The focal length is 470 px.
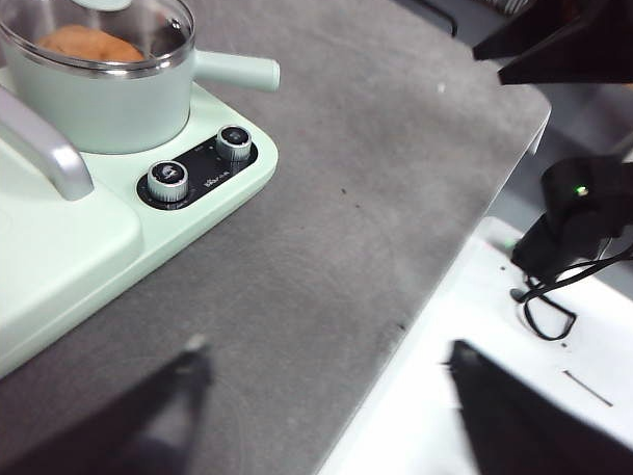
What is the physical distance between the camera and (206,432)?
0.362 meters

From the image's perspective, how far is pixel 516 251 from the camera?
0.560 metres

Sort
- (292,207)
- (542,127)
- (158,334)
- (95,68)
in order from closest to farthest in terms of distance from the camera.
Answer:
(95,68) < (158,334) < (292,207) < (542,127)

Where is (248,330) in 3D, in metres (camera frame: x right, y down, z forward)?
(-0.060, 0.083, 0.423)

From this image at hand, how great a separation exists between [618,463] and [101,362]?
0.378 meters

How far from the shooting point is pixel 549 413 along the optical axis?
0.083 m

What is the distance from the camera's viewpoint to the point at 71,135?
409mm

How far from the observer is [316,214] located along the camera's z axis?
0.531 m

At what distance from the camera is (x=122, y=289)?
38.2 centimetres

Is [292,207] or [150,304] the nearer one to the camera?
[150,304]

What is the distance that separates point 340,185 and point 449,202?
0.147m

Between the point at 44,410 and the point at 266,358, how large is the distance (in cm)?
16.7

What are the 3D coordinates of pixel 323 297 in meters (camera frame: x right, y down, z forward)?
(0.007, 0.060, 0.464)

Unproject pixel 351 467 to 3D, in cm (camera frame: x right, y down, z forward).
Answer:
(2.8, 18.2, 37.2)

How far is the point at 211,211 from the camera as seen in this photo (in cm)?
42.4

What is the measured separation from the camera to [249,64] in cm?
46.4

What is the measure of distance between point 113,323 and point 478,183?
0.485 meters

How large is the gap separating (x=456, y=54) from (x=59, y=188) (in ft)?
2.453

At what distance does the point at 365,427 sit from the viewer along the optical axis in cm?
39.4

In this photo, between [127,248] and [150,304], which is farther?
[150,304]

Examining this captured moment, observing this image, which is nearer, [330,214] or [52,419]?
[52,419]

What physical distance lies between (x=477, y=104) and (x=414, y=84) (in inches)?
4.41

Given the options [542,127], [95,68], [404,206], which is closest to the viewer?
[95,68]
